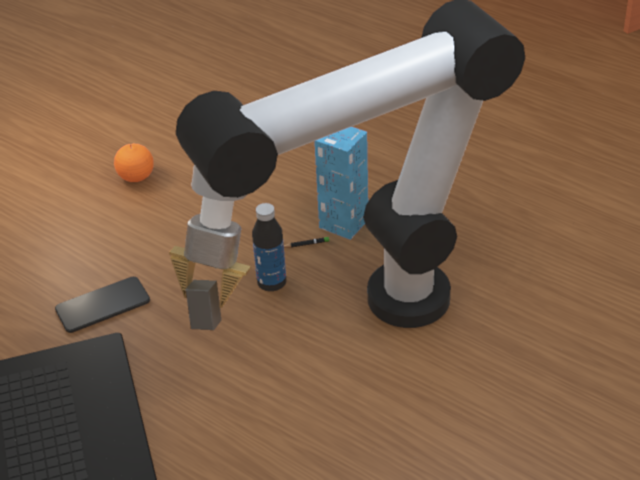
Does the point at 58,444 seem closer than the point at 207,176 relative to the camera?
No

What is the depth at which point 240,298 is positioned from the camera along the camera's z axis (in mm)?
1988

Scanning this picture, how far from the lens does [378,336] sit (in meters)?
1.907

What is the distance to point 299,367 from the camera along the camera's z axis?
1.863 metres

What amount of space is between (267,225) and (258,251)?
0.055m

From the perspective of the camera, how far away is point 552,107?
2370 mm

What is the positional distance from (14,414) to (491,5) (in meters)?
1.482

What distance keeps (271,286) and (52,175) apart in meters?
0.559

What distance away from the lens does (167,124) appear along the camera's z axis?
2.381 meters

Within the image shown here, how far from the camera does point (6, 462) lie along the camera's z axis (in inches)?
68.05

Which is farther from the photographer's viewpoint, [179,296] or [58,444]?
[179,296]

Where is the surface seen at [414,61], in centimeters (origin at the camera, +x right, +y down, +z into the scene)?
(13.3, -25.2, 164.0)

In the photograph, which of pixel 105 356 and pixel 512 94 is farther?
pixel 512 94

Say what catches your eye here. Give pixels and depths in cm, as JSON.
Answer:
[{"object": "phone", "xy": [102, 304], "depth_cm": 197.9}, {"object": "bottle", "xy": [268, 249], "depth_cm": 193.3}]

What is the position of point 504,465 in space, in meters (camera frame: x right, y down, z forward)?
(0.270, 0.330, 1.702)

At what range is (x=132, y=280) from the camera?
2.021 m

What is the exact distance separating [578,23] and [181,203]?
40.52 inches

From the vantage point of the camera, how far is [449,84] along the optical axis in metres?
1.670
